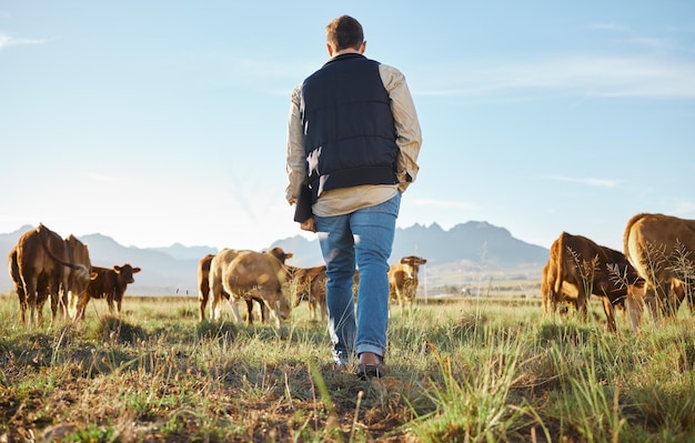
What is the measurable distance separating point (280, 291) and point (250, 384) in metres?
9.88

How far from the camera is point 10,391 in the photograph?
3.91 m

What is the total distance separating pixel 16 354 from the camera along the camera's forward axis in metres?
5.68

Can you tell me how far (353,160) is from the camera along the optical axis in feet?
16.0

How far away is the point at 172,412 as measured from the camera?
11.0 ft

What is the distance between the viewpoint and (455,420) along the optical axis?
3104mm

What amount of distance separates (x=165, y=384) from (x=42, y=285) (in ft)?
27.9

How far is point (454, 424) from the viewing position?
3.07 m

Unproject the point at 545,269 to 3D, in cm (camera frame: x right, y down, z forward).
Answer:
(409, 99, 1367)

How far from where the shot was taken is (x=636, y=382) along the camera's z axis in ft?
13.5

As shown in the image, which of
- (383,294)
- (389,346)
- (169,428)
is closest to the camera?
(169,428)

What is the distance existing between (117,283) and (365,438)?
1775cm

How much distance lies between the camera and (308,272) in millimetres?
18312

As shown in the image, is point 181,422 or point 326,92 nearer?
point 181,422

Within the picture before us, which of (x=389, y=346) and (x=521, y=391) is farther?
(x=389, y=346)

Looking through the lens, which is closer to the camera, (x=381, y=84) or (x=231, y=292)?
(x=381, y=84)

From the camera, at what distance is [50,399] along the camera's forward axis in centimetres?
378

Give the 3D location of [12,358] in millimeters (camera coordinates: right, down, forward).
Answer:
(-2552, 1041, 5051)

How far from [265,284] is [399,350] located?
8156 millimetres

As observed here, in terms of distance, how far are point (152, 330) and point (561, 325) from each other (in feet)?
18.3

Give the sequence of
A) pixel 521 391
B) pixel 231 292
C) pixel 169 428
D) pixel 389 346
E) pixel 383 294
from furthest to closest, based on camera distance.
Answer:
1. pixel 231 292
2. pixel 389 346
3. pixel 383 294
4. pixel 521 391
5. pixel 169 428

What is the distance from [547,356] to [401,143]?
186cm

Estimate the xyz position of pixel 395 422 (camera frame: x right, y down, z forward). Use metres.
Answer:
(0.26, 1.07, 3.53)
